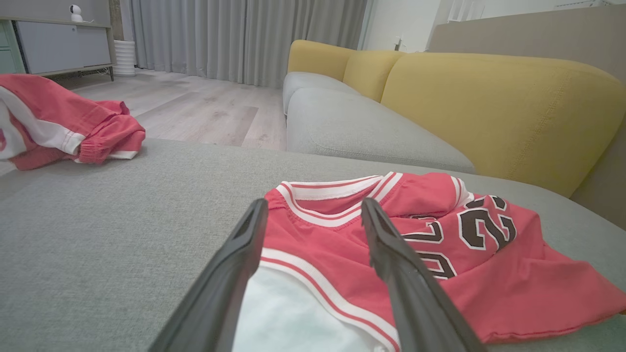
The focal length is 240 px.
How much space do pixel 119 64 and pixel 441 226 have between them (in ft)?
11.129

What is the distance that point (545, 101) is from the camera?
0.613 m

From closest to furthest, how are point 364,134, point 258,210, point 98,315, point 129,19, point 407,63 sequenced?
1. point 258,210
2. point 98,315
3. point 364,134
4. point 407,63
5. point 129,19

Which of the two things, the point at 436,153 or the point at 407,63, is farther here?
the point at 407,63

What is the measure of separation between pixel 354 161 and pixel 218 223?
295 mm

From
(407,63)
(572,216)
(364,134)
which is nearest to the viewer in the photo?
(572,216)

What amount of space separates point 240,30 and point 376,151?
3.348m

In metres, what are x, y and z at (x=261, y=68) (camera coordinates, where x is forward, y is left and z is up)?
(3.370, 0.740, 1.682)

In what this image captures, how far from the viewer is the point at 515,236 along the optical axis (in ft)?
0.777

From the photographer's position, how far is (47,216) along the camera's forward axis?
21.5cm

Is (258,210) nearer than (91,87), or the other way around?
(258,210)

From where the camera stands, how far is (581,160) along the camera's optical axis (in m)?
0.667

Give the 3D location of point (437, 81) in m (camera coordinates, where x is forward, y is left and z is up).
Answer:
(1.053, -0.552, 0.470)

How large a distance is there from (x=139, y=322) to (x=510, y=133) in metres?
0.915

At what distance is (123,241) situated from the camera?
0.202 m

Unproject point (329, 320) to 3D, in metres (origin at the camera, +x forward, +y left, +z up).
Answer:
(0.170, -0.012, -0.096)

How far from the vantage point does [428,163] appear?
27.00 inches

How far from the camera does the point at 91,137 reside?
0.302 m

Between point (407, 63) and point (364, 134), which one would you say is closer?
point (364, 134)

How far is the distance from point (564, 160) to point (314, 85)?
1.308 m

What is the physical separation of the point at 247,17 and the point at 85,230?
3687 millimetres

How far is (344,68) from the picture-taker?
8.629 ft

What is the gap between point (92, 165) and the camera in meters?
0.306
